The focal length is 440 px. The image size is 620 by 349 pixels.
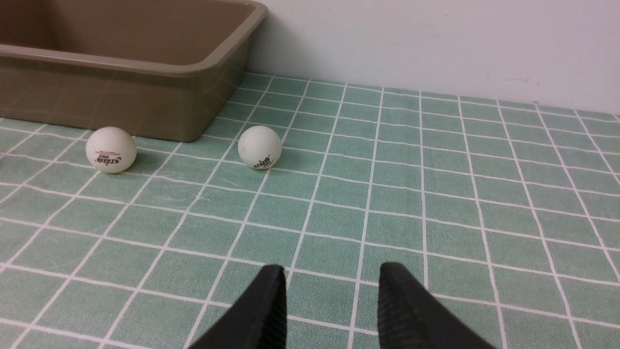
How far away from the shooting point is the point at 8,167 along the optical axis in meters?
0.391

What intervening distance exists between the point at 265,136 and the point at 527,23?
34.5cm

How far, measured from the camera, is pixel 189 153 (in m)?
0.427

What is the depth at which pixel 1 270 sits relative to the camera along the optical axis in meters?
0.299

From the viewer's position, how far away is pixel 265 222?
0.355m

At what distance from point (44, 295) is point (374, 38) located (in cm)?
44.0

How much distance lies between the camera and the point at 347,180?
16.12 inches

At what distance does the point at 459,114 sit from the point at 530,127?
0.081 meters

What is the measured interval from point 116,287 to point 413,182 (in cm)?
26.4

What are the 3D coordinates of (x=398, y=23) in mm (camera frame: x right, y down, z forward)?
(95, -193, 533)

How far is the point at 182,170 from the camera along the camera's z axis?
40.4cm

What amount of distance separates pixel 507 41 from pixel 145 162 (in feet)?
1.414

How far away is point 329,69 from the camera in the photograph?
1.903ft

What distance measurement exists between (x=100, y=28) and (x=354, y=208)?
42.5 cm

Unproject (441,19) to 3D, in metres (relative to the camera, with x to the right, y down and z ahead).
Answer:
(0.144, -0.193, 0.524)

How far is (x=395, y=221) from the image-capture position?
366 mm

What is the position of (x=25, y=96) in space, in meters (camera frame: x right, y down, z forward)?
(-0.283, -0.083, 0.424)

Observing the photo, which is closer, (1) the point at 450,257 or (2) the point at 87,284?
(2) the point at 87,284

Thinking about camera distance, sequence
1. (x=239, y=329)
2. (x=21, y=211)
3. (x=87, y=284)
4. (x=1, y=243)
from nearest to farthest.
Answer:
(x=239, y=329), (x=87, y=284), (x=1, y=243), (x=21, y=211)

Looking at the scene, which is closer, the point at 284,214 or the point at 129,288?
the point at 129,288

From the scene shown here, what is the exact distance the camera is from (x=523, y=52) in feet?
1.748

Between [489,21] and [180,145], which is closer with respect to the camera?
[180,145]

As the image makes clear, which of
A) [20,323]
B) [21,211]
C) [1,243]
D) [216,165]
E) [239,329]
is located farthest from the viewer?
[216,165]
